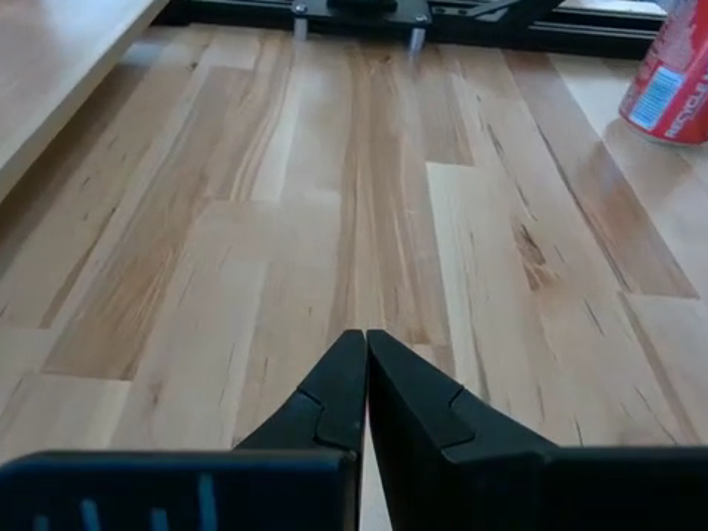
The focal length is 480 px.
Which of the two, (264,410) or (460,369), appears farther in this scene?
(460,369)

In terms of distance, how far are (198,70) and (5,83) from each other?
0.151 metres

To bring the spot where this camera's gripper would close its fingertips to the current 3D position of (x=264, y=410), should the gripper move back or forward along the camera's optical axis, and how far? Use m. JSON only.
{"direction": "forward", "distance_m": 0.072}

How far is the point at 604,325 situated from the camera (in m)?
0.231

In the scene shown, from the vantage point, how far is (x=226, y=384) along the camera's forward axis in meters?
0.188

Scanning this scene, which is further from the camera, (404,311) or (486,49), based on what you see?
(486,49)

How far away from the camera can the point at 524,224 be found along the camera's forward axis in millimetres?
279

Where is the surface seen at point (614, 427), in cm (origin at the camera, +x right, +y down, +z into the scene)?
(10.3, 6.4, 19.4)

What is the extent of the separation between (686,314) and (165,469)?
27.2 centimetres

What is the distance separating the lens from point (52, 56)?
0.911ft

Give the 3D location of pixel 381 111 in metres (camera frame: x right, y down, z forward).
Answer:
(0.020, -0.114, 0.355)

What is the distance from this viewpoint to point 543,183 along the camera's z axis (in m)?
0.309

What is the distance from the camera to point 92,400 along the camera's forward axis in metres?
0.176

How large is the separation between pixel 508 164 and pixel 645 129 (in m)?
0.121

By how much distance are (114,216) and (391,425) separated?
0.728ft

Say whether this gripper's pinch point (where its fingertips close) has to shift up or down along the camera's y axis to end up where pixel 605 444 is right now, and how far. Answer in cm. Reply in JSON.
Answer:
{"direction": "down", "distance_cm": 5.1}

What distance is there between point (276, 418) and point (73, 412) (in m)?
0.147

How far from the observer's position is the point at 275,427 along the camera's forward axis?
0.206 ft

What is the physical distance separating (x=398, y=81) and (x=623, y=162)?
0.576 ft

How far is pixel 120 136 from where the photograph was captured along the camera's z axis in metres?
0.301

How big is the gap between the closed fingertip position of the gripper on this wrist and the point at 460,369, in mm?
107

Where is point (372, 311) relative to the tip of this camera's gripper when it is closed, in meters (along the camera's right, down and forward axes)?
(0.005, 0.001, 0.112)

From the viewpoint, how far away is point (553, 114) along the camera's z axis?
37.8cm

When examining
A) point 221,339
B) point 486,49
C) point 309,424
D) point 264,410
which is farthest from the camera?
point 486,49

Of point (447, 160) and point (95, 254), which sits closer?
point (95, 254)

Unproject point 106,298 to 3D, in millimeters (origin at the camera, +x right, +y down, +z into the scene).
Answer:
(-113, 15, 211)

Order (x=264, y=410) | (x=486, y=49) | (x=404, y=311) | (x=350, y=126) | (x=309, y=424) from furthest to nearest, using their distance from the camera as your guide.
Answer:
(x=486, y=49) > (x=350, y=126) > (x=404, y=311) > (x=264, y=410) > (x=309, y=424)
